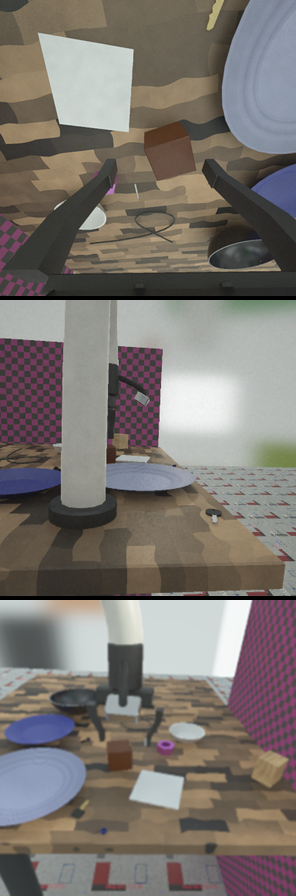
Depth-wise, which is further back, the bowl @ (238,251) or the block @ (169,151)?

bowl

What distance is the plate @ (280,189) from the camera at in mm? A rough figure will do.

237

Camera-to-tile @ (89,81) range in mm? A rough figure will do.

140

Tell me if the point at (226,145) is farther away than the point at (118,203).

no

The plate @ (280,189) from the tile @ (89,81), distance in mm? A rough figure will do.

372

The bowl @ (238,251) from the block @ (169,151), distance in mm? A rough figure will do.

420

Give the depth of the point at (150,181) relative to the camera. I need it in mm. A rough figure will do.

226

